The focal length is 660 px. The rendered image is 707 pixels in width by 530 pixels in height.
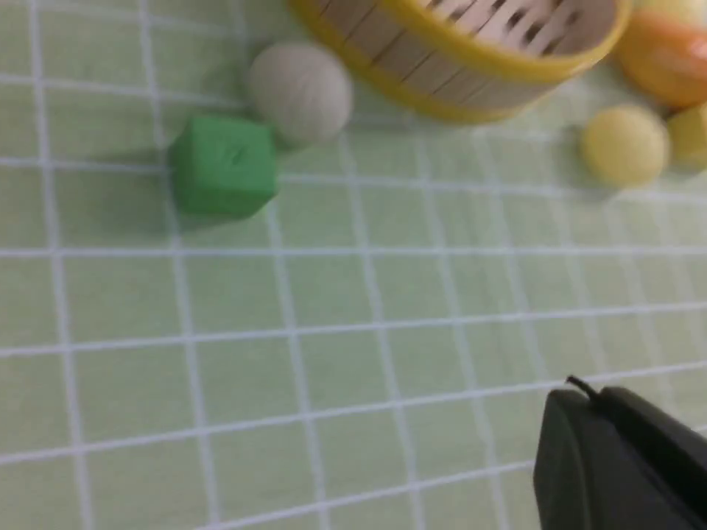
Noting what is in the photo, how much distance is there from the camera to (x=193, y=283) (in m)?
0.29

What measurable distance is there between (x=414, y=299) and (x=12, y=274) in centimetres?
19.1

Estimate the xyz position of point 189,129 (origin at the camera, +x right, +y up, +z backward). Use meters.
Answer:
(-0.070, 0.058, -0.282)

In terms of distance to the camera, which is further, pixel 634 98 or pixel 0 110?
pixel 634 98

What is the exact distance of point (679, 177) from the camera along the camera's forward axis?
53.2 cm

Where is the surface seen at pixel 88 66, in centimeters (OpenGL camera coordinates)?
(-12.2, 9.2, -30.5)

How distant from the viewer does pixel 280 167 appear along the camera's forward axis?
0.34 m

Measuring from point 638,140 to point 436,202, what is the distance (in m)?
0.17

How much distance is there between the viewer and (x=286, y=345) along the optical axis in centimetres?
30.2

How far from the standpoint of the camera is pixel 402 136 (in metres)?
0.39

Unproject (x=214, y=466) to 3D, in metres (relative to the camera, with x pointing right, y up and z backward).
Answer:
(-0.056, -0.082, -0.267)

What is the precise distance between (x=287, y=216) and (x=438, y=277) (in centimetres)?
9.2

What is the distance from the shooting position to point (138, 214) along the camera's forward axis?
0.29 m

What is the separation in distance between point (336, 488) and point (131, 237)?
0.14 m

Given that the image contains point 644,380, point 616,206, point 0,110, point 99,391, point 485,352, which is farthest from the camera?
point 616,206

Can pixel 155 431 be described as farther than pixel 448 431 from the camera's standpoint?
No

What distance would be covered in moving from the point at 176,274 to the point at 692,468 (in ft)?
0.76

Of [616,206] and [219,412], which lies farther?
[616,206]

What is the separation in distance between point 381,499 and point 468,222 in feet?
0.56

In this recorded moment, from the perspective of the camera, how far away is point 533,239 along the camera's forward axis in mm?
419

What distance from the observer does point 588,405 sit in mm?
110

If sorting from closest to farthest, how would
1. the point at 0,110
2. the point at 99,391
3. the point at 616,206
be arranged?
the point at 99,391 → the point at 0,110 → the point at 616,206

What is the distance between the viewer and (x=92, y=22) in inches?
12.44
